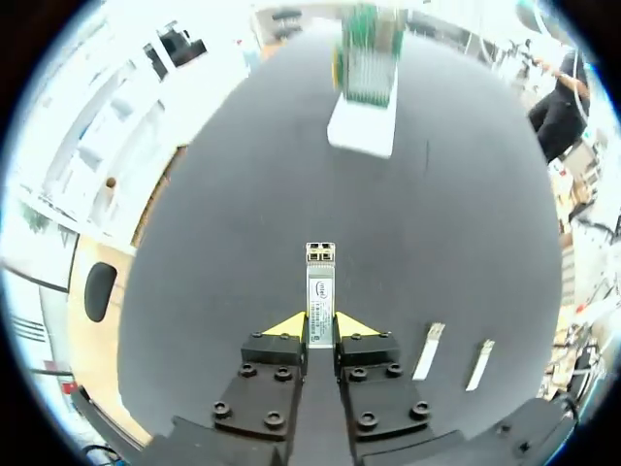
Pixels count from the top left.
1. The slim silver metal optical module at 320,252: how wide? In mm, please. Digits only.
15
